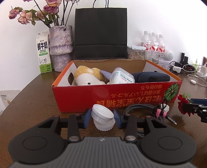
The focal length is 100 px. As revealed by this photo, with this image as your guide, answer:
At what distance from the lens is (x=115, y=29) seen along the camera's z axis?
0.396 m

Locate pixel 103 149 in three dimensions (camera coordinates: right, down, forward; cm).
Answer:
(0.1, 3.7, 4.9)

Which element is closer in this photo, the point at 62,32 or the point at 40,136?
the point at 40,136

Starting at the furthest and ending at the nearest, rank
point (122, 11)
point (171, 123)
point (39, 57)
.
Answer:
point (39, 57) → point (122, 11) → point (171, 123)

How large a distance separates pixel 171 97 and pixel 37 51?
24.17 inches

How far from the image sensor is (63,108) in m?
0.198

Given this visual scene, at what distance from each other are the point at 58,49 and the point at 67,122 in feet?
1.362

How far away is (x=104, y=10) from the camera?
13.94 inches

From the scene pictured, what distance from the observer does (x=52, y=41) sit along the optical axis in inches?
15.21

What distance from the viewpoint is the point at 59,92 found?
6.95 inches

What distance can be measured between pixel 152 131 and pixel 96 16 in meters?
0.481

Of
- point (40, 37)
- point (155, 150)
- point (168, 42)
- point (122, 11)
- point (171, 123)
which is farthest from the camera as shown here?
point (168, 42)

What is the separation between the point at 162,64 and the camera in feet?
1.537

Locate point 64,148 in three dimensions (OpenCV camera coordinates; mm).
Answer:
(-23, 38, 47)

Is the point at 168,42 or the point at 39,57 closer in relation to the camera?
the point at 39,57

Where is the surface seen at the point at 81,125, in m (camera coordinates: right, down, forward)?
(-0.023, 0.041, 0.096)

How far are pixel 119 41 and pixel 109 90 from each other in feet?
1.095

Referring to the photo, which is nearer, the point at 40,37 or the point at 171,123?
the point at 171,123

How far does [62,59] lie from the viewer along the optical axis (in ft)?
1.460

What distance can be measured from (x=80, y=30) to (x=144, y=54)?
0.348 meters

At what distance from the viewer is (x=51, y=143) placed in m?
0.049

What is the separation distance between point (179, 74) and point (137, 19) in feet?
1.421

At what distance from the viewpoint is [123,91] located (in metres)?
0.189
